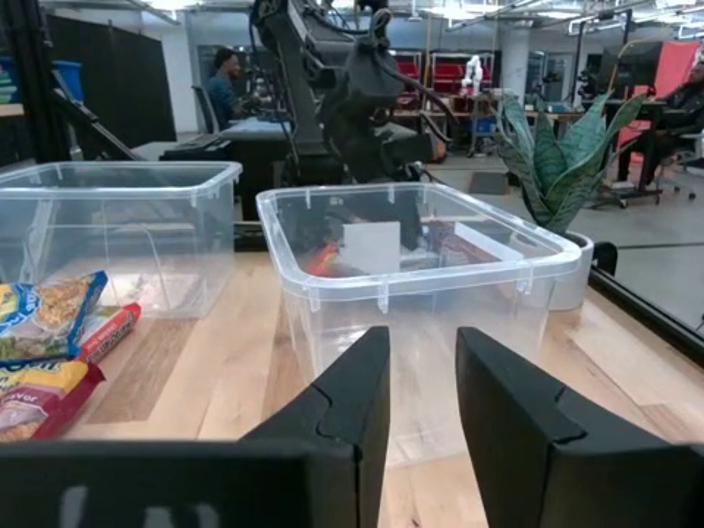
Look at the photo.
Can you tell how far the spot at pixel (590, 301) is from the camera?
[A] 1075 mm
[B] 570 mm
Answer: B
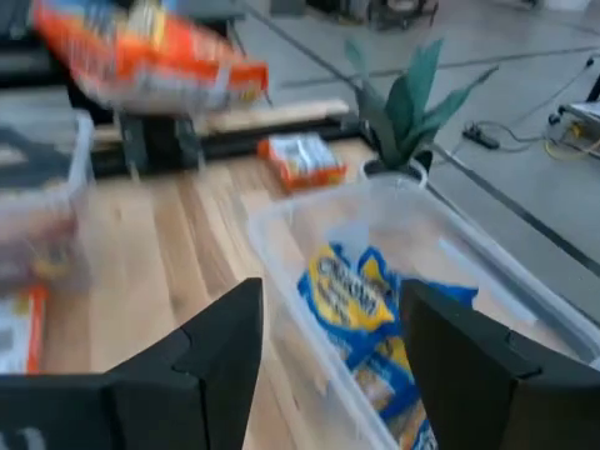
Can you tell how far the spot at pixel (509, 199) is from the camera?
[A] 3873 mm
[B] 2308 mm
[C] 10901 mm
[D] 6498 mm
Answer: B
